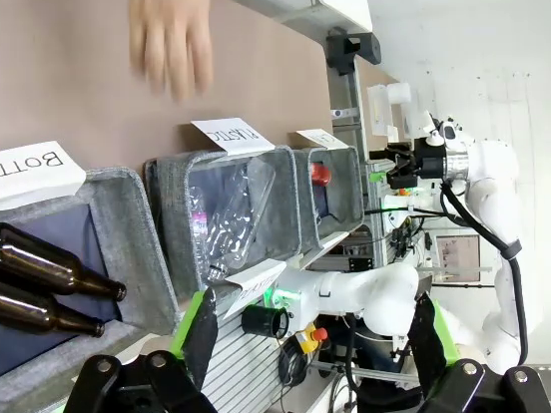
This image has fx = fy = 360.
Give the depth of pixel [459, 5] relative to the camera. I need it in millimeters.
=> Roughly 2650 millimeters from the viewpoint.
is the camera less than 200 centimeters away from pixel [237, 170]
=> Yes
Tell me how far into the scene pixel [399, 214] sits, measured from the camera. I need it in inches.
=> I'd estimate 77.3 inches.
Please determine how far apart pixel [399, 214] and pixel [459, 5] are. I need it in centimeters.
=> Roughly 223.6 centimeters.
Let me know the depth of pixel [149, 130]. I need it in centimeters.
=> About 53.8 centimeters.
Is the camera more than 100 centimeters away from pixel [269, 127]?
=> No
